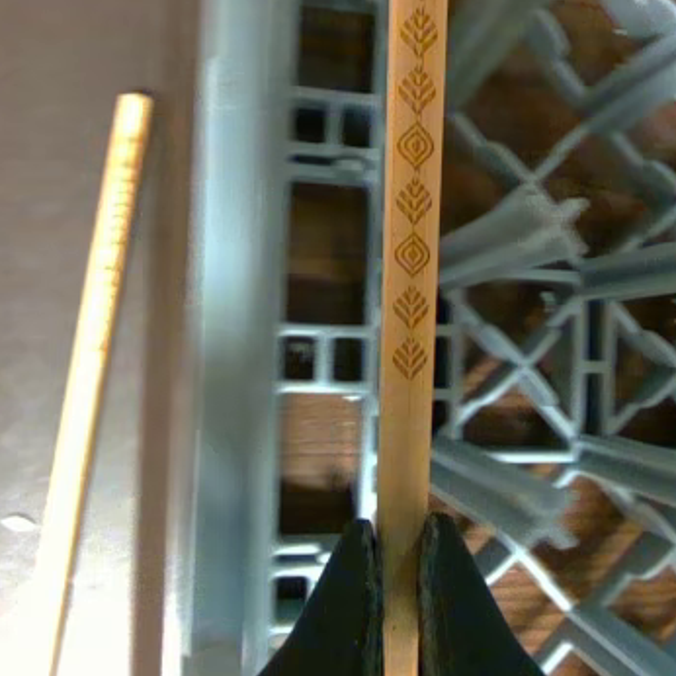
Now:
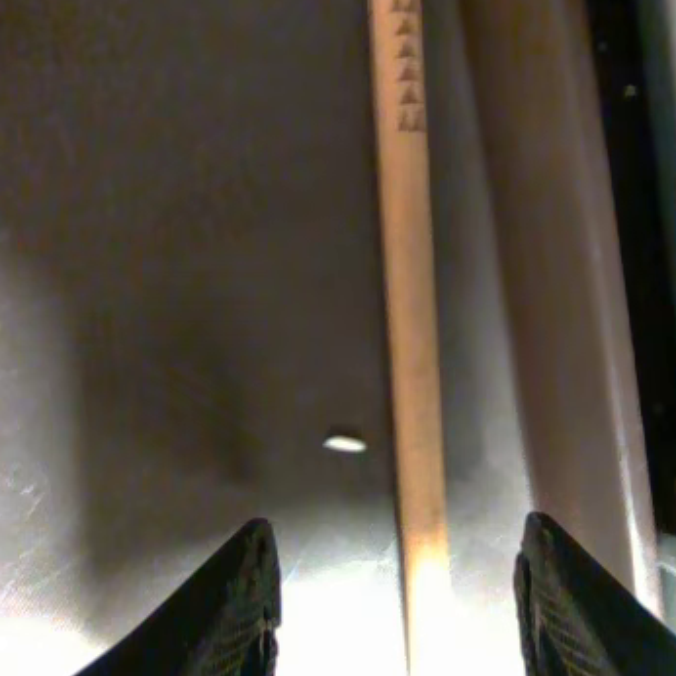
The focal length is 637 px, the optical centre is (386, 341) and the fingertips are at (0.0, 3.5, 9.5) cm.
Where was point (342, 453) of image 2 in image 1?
[14, 526]
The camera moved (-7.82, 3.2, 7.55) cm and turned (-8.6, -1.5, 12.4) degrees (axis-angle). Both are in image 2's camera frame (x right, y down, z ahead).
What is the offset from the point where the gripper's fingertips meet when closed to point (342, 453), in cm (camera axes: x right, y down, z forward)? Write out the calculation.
Match in image 1: (14, 526)
Lens distortion: small
Corrected for the turn = (14, 526) rotated by (8.6, 1.5, -12.4) degrees = (86, 494)
Disparity in x = 86 − 342 = -256 px
Pixels from centre = 86 − 386 = -300 px
Depth = (focal length × move right − pixels from centre × move ahead) ÷ disparity = (637 × (-7.82) − (-300) × 7.55) ÷ (-256) = (-4981.34 − (-2265)) ÷ (-256) = -2716.34 ÷ (-256) = 10.6 cm
Right of the camera = (x − centre x) × depth ÷ focal length = (342 − 386) × 10.6 ÷ 637 = -0.7 cm
Down from the camera = (y − centre y) × depth ÷ focal length = (453 − 341) × 10.6 ÷ 637 = 1.9 cm
From the fingertips = (right, down, depth) − fingertips = (-0.7, 1.9, 10.6) − (0.0, 3.5, 9.5) = (-0.7, -1.6, 1.1) cm
Would the fingertips close on that exact spot? no
